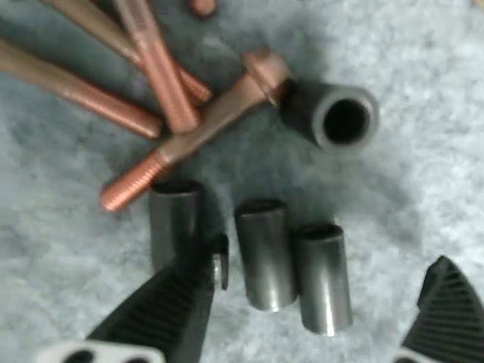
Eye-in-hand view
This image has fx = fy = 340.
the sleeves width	17 mm
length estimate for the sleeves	38 mm
